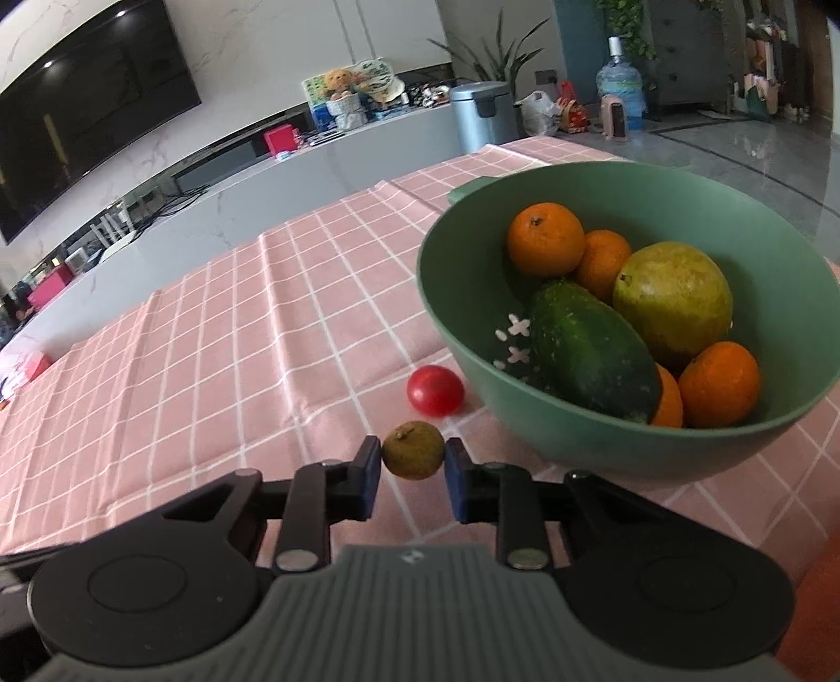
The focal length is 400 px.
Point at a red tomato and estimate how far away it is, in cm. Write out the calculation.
Pixel: (436, 389)
Endpoints: (407, 391), (464, 391)
Size in the image = 464 − 407 = 57 px
Real size ≈ 2.9 cm
Depth = focal length × real size / size in the image = 400 × 2.9 / 57 = 20.4 cm
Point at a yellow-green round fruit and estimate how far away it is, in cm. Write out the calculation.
Pixel: (412, 448)
Endpoints: (413, 421), (413, 480)
Size in the image = 480 − 421 = 59 px
Real size ≈ 2.1 cm
Depth = focal length × real size / size in the image = 400 × 2.1 / 59 = 14.2 cm
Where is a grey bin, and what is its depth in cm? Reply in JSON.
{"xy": [485, 117], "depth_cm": 126.7}
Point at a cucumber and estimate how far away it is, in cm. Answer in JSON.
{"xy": [593, 361], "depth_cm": 10.1}
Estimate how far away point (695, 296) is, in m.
0.143
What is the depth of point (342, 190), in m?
1.561
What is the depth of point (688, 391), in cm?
14.4
